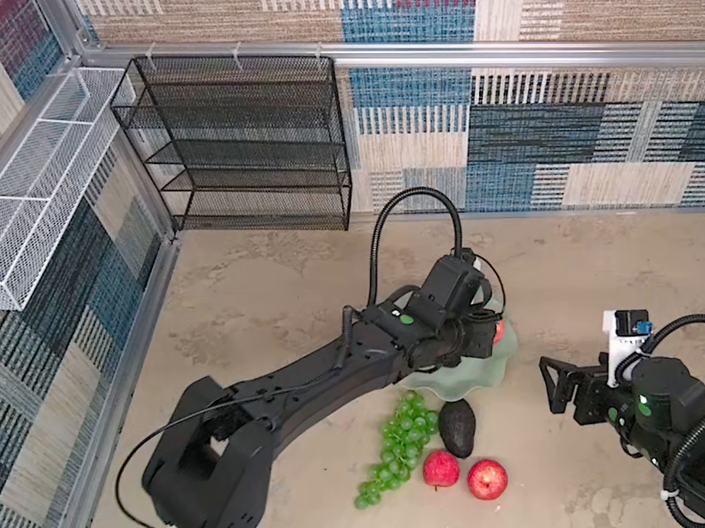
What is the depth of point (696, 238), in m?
1.198
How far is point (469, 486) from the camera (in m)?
0.843
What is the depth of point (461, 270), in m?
0.668
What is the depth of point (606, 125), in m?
1.116
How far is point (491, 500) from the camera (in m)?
0.853
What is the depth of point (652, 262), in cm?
115.4
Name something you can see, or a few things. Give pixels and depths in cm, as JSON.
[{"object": "aluminium horizontal frame bar", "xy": [552, 51], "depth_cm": 100.8}, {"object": "black wire shelf rack", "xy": [231, 143], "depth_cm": 113.0}]
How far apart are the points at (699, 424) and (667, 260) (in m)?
0.648
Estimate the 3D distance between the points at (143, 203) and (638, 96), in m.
0.985
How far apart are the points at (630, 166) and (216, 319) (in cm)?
86.7
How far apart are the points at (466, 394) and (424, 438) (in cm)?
9.2
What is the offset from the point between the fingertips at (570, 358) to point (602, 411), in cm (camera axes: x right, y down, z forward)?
1.4, 4.9, -9.8
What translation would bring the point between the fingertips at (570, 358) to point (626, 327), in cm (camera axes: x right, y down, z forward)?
3.5, -5.3, -12.0
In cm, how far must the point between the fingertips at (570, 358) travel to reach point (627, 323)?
13.9
